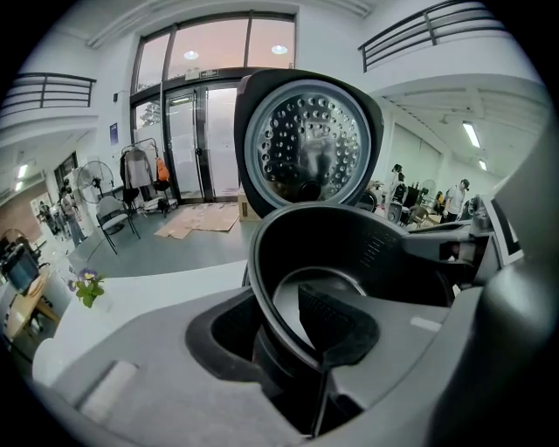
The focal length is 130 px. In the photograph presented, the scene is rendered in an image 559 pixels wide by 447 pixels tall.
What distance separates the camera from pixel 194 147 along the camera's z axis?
2.135m

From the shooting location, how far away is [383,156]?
2377mm

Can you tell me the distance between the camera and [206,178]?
2.476 meters

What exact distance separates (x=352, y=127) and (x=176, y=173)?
323.4 cm

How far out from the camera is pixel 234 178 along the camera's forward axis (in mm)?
2596

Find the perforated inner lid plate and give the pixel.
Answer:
(300, 144)

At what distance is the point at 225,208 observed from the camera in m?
2.537

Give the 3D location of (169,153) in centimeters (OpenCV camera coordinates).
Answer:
(-223.2, -144.2, 207.0)

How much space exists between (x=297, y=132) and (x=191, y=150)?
292.1cm

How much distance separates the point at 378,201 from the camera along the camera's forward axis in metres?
2.199

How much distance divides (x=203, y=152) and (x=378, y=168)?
12.592ft

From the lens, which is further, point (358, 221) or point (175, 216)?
point (175, 216)

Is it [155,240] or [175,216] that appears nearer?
[155,240]

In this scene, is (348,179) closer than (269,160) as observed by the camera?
No

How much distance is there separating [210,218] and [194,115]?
2025mm

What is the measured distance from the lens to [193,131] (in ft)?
6.470

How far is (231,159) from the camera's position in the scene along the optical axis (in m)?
2.389

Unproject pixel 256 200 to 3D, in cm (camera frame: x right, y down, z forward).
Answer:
(-3.6, -3.9, 22.1)
